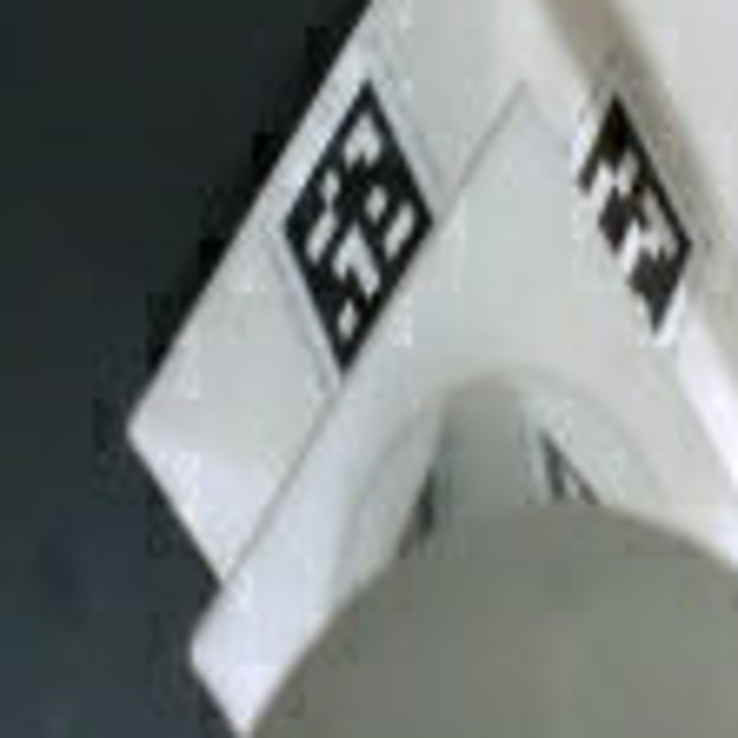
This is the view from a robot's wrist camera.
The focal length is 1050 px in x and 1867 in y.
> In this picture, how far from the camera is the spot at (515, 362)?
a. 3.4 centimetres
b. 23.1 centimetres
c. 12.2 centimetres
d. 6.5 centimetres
c.
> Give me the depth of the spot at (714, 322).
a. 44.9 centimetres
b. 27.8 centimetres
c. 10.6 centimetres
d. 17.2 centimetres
d.
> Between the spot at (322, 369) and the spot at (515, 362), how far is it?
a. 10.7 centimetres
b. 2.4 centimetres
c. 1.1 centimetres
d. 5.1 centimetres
d.
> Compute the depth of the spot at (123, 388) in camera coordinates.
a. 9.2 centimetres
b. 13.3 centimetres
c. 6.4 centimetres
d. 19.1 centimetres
d.
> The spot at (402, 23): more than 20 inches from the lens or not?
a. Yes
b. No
b.
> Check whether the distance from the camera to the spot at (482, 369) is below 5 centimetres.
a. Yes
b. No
b.
